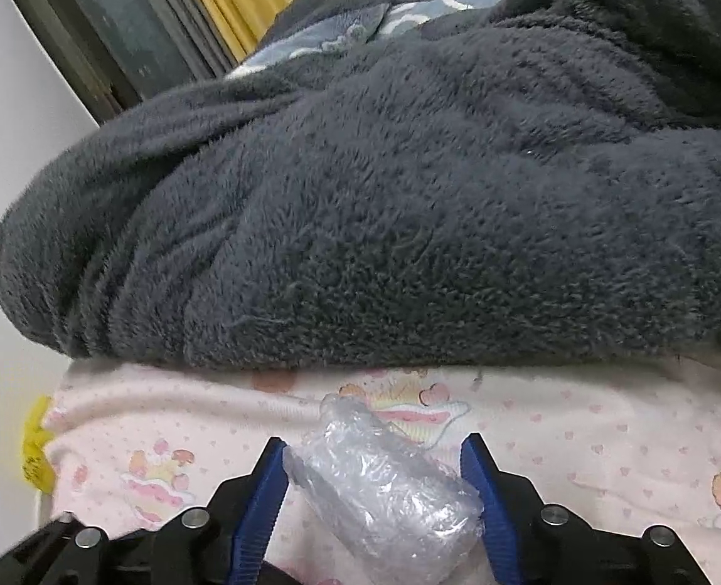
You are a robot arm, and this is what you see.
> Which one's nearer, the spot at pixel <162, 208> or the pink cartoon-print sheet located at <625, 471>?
the pink cartoon-print sheet located at <625, 471>
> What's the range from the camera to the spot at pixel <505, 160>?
0.119 m
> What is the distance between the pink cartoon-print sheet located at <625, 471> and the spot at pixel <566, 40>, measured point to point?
0.196 m
